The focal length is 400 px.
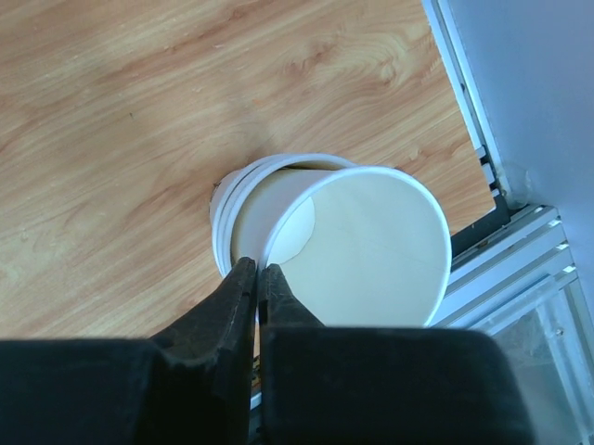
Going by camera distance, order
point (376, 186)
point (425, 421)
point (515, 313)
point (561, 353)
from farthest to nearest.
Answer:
point (561, 353) > point (515, 313) > point (376, 186) > point (425, 421)

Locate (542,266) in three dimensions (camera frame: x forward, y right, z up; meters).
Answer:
(0.430, 0.257, -0.046)

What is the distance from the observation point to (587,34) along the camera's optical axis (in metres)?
0.300

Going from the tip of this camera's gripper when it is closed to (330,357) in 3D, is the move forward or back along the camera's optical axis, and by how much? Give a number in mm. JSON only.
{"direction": "back", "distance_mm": 115}

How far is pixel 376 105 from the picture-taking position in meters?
0.344

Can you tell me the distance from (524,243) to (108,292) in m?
0.402

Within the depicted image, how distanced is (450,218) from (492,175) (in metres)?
0.071

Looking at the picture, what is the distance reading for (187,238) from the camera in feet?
1.049

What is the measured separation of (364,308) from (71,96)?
25.1cm

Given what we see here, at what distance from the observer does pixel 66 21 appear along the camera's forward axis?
10.55 inches

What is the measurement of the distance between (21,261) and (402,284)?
0.276 m

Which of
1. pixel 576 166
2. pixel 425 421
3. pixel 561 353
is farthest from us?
pixel 561 353

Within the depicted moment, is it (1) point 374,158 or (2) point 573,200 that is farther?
(2) point 573,200

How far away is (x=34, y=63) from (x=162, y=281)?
7.27 inches

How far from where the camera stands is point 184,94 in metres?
0.299

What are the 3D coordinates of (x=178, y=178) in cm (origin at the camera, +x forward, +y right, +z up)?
(30.9, -9.3, 3.5)

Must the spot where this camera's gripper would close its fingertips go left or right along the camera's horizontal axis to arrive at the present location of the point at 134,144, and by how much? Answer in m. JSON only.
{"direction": "left", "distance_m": 0.109}

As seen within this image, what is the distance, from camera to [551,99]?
13.95 inches

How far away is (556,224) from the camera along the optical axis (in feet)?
1.398

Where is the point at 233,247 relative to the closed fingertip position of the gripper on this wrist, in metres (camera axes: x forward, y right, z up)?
(0.048, -0.017, 0.005)

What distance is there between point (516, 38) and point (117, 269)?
1.270 feet

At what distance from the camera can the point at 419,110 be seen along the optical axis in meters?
0.356

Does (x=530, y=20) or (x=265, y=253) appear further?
(x=530, y=20)

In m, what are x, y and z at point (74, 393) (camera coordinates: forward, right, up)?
(0.031, -0.018, -0.014)

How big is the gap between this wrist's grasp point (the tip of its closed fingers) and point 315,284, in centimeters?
6.8

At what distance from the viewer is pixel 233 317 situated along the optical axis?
0.090 m

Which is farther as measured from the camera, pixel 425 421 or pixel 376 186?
pixel 376 186
